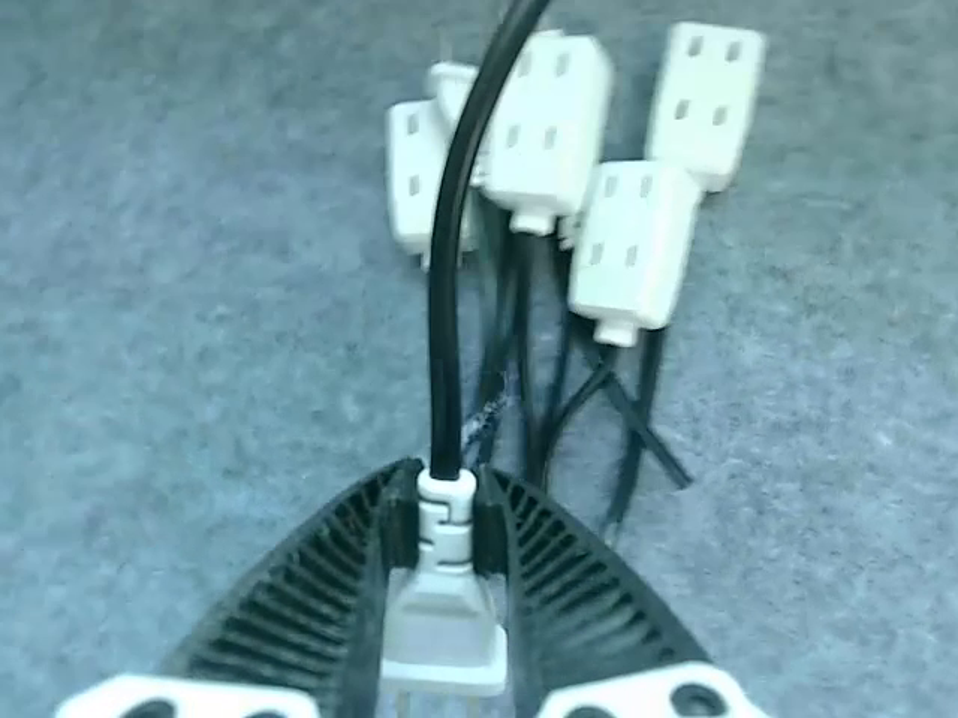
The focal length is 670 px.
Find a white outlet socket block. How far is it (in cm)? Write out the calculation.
Pixel: (547, 130)
Endpoints: (529, 231), (563, 37)
Size in the image = √((563 − 529)² + (231 − 37)²) = 197 px
True size ≈ 5.6 cm
Distance = focal length × true size ÷ size in the image = 670 × 5.6 ÷ 197 = 19.0 cm
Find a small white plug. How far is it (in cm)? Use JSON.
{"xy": [443, 636], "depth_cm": 12.6}
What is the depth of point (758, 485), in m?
0.208
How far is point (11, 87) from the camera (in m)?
0.279
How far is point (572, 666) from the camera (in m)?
0.082
